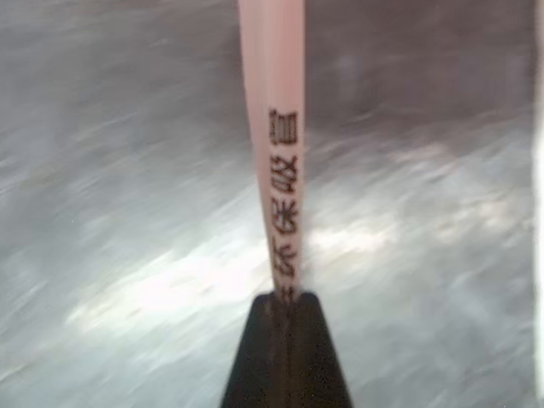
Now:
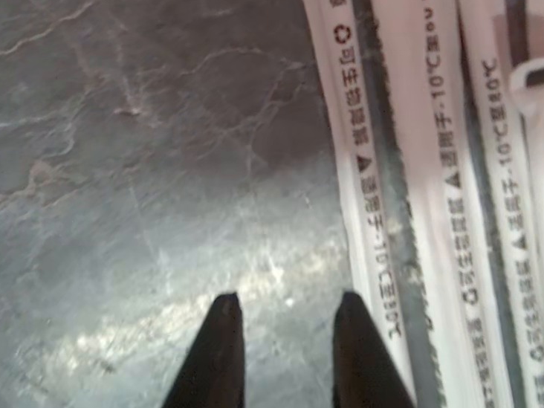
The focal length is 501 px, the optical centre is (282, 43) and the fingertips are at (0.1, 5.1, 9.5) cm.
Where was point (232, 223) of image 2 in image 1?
[421, 30]
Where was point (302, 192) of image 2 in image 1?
[497, 5]
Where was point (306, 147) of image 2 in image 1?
out of view
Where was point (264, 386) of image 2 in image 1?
[429, 208]
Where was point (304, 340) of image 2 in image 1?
[480, 159]
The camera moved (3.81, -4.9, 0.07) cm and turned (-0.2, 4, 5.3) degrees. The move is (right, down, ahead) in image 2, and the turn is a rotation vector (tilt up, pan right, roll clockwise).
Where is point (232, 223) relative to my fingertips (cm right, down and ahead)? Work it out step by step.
Same point in image 1: (421, 30)
Lens distortion: small
With the camera's turn undone = (421, 30) rotated by (0.2, -4, -5.3) degrees = (382, 18)
Parallax in y = 18 - 223 = -205 px
Pixels from centre = 18 - 43 = -25 px
Depth = (focal length * move down - pixels from centre * move ahead) / parallax = (501 * (-4.9) - (-25) * 0.07) / (-205) = (-2454.9 - (-1.75)) / (-205) = -2453.15 / (-205) = 12.0 cm
Right of the camera: about -1.2 cm
Down from the camera: about 4.0 cm
Offset = (right, down, depth) - fingertips = (-1.2, 4.0, 12.0) - (0.1, 5.1, 9.5) = (-1.3, -1.1, 2.5) cm
If I closed now, would that point be between the fingertips? no
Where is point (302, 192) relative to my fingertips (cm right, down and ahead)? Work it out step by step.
Same point in image 1: (497, 5)
Lens distortion: small
With the camera's turn undone = (497, 5) rotated by (0.2, -4, -5.3) degrees = (452, -13)
Parallax in y = -13 - 192 = -205 px
Pixels from centre = -13 - 43 = -56 px
Depth = (focal length * move down - pixels from centre * move ahead) / parallax = (501 * (-4.9) - (-56) * 0.07) / (-205) = (-2454.9 - (-3.92)) / (-205) = -2450.98 / (-205) = 12.0 cm
Right of the camera: about 0.5 cm
Down from the camera: about 3.3 cm
Offset = (right, down, depth) - fingertips = (0.5, 3.3, 12.0) - (0.1, 5.1, 9.5) = (0.4, -1.8, 2.5) cm
If I closed now, would that point be between the fingertips? no
